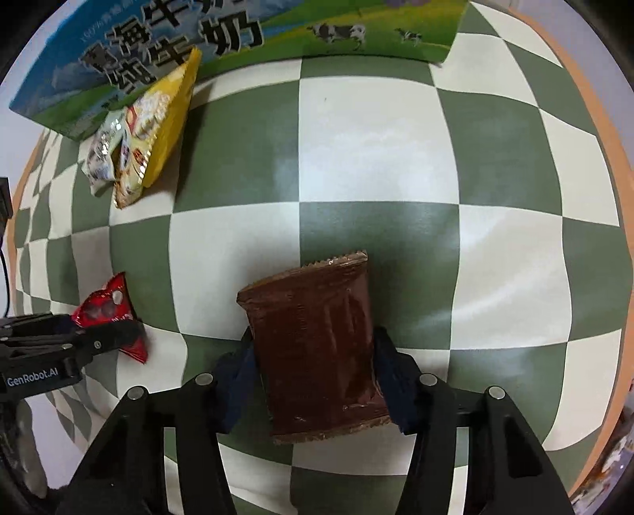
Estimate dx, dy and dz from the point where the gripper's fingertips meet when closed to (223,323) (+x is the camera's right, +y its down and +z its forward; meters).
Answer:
(-0.053, -0.003, 0.003)

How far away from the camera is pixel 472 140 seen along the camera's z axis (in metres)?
0.10

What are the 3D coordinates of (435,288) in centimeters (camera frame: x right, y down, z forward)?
(6.1, 1.2, 11.1)

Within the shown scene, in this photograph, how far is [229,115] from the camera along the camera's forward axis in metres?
0.13

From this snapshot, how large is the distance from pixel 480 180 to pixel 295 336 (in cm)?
12.3

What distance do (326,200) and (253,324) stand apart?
0.07 meters

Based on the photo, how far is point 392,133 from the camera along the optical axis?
0.365 feet

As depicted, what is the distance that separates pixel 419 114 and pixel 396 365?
12.6 centimetres

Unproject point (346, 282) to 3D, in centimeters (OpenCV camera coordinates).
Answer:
(1.5, 0.8, 10.5)

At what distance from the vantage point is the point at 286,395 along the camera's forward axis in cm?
10.9

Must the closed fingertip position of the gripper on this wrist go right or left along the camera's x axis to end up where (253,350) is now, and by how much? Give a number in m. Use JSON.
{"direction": "left", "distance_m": 0.029}

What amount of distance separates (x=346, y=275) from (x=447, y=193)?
0.07 m

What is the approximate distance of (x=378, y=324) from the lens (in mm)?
119

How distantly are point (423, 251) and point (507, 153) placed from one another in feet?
0.26

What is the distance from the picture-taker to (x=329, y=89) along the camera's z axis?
0.12m

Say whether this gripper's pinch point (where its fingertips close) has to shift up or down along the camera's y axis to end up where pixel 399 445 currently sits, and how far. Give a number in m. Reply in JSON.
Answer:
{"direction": "down", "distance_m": 0.071}

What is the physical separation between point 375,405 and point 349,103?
0.16 metres

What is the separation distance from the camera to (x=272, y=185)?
12.3 centimetres

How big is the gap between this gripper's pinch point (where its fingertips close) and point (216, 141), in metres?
0.13

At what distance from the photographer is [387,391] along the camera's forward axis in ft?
0.29

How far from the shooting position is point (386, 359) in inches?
3.67

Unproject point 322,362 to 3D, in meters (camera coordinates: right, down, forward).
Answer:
(0.005, 0.045, 0.107)
